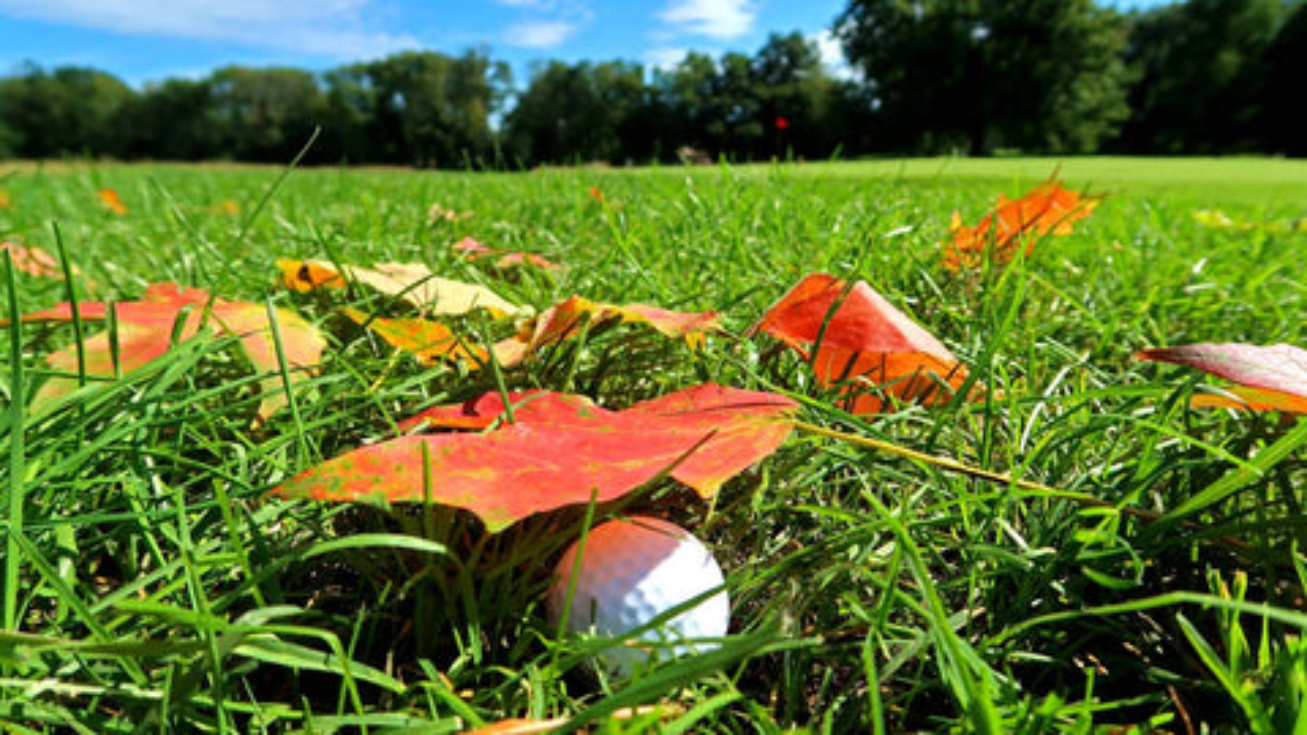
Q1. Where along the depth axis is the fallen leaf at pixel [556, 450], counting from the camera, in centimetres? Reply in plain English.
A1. The camera sees the fallen leaf at pixel [556, 450] at a depth of 22.1 centimeters.

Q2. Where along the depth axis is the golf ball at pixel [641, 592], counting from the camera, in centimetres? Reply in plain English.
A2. The camera sees the golf ball at pixel [641, 592] at a depth of 22.7 centimeters.

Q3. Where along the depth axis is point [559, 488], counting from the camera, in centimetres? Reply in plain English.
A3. The camera sees point [559, 488] at a depth of 20.8 centimeters.

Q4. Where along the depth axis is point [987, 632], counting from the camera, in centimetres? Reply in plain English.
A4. The camera sees point [987, 632] at a depth of 23.6 centimeters.

